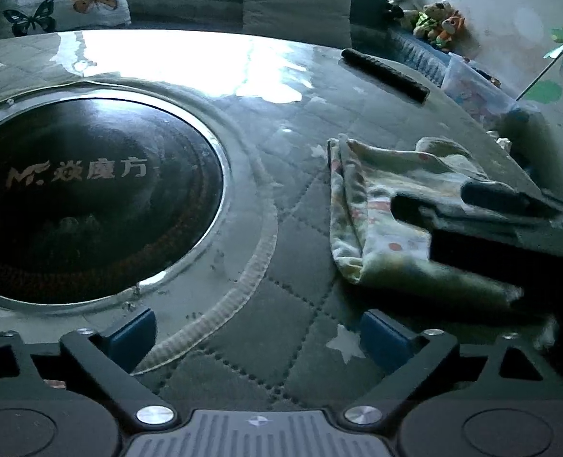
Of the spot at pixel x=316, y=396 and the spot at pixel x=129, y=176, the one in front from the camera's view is the spot at pixel x=316, y=396.
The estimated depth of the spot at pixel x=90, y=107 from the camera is 11.1 in.
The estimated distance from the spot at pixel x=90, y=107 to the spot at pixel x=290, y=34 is 63.6 in.
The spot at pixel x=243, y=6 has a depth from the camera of 60.1 in.
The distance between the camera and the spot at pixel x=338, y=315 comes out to 8.3 in.
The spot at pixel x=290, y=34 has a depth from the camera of 63.9 in.
